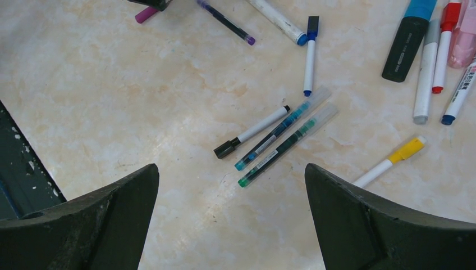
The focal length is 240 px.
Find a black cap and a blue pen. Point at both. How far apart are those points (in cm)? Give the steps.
Black cap: at (225, 149), depth ≈ 29.2 cm
Blue pen: at (312, 101), depth ≈ 28.7 cm
Gap across the image ≈ 11.8 cm
Depth gap = 29.2 - 28.7 = 0.5 cm
Straight-line distance = √(gap across the image² + depth gap²) = √(11.8² + 0.5²) = 11.8 cm
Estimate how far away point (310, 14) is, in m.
0.318
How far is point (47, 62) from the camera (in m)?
0.405
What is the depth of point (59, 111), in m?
0.377
